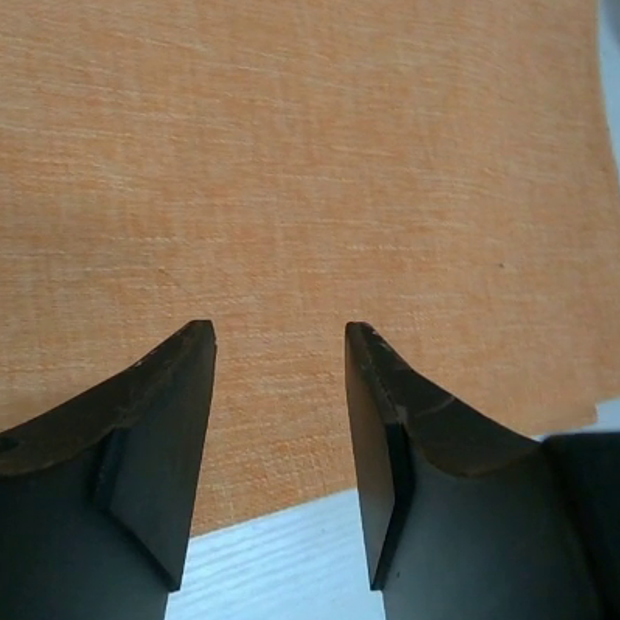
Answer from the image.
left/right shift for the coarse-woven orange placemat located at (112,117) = left by 6.3 centimeters
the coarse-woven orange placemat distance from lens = 21.2 centimeters
